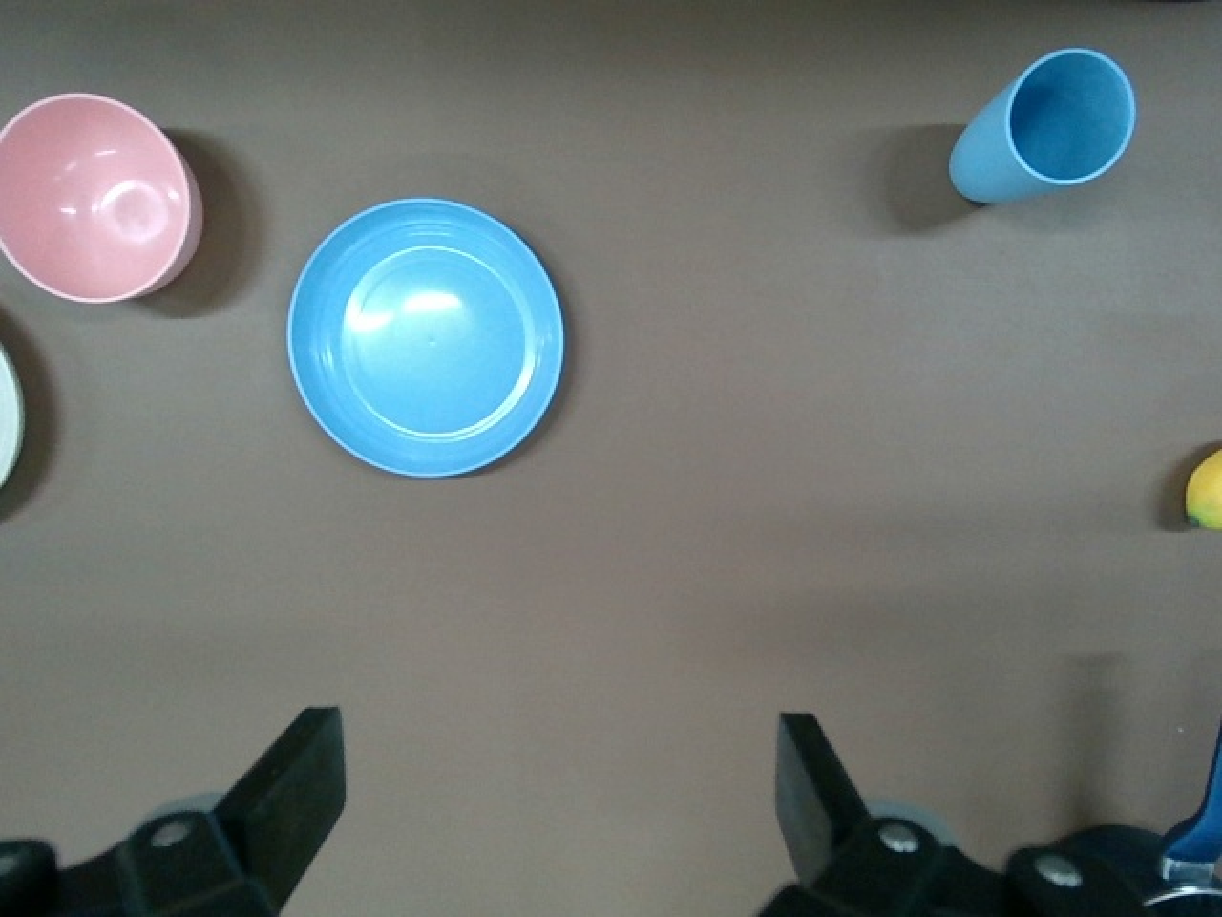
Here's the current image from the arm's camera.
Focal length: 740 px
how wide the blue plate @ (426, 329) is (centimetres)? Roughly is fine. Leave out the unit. 20
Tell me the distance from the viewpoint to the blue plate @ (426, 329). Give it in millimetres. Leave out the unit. 546
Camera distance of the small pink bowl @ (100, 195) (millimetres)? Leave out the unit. 526
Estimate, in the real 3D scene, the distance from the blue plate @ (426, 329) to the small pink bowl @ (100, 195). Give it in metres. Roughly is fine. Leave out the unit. 0.25
